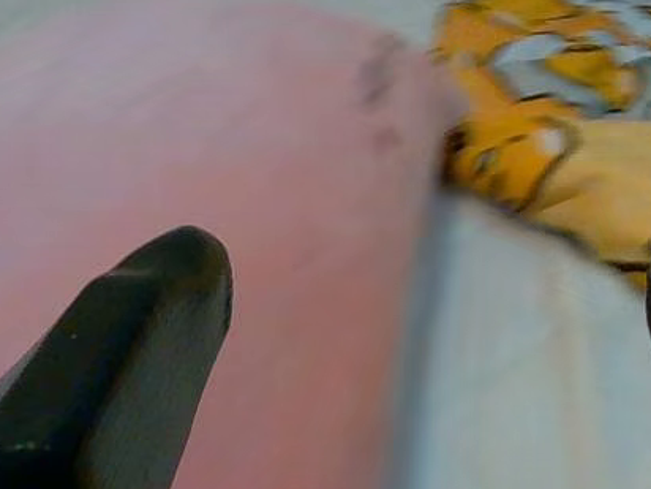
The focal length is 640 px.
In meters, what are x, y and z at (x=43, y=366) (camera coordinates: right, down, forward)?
(-0.028, 0.012, 0.069)

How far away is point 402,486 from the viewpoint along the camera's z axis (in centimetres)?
26.1

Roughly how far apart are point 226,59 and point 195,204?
9.9cm

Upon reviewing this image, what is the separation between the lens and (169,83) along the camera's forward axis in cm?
27.3

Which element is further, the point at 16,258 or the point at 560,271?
the point at 560,271

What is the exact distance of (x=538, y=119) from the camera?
1.397 feet

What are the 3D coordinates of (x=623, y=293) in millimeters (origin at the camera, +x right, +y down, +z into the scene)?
(158, 27, 329)

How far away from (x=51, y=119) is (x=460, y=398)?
0.204 m

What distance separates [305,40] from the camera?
0.324 m

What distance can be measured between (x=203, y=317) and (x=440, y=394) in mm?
218

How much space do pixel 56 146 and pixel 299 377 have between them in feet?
0.403

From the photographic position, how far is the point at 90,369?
0.067 m

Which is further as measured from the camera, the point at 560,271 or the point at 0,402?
the point at 560,271

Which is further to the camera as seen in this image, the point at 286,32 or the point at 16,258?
the point at 286,32

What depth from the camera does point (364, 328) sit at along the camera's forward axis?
22.7cm

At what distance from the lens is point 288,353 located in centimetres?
19.6

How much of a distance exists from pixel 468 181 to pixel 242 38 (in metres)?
0.179

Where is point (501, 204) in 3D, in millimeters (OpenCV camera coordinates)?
(112, -25, 401)

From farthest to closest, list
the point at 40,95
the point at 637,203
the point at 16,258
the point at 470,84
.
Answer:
1. the point at 470,84
2. the point at 637,203
3. the point at 40,95
4. the point at 16,258

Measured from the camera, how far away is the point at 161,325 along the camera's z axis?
3.06 inches

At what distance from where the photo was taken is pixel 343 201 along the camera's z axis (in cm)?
24.9

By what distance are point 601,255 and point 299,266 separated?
20.7 centimetres

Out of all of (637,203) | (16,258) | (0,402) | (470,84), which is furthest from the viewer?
(470,84)
